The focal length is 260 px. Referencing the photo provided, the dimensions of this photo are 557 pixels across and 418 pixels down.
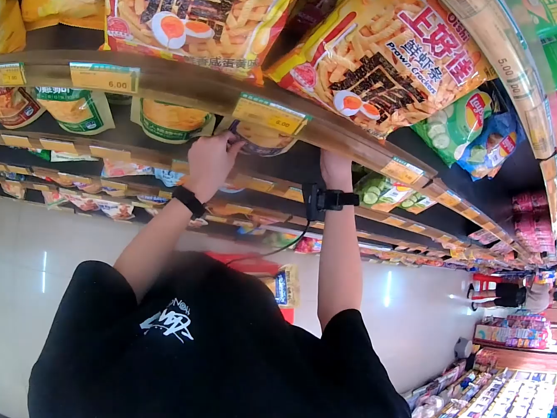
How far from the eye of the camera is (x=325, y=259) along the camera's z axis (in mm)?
436

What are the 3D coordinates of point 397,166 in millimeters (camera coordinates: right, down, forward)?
(188, -68, 373)

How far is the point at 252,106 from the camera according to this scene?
275 mm

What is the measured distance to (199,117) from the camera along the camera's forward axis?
0.379 metres

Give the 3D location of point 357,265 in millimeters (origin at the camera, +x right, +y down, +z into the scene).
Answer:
(138, 95, 425)

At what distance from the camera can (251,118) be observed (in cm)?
29.0

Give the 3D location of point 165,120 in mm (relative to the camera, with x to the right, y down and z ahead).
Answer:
(-182, -148, 377)

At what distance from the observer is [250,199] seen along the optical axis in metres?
0.900

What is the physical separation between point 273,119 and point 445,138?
0.312 m

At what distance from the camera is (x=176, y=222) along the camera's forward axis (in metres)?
0.374

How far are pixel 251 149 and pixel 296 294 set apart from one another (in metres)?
0.690

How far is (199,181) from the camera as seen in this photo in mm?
382

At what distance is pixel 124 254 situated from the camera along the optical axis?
341mm

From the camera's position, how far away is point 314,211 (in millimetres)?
473
